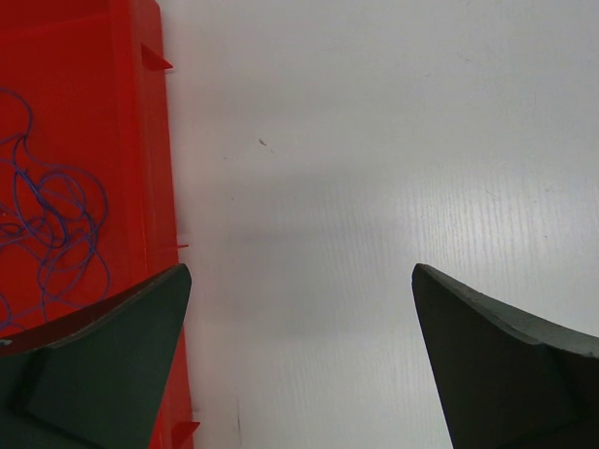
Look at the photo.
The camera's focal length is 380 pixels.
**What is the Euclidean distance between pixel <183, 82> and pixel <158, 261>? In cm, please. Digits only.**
15.7

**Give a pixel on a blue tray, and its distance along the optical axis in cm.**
no blue tray in this image

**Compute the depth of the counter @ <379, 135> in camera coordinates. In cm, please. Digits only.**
29.0

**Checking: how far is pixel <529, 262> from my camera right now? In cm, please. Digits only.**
27.2

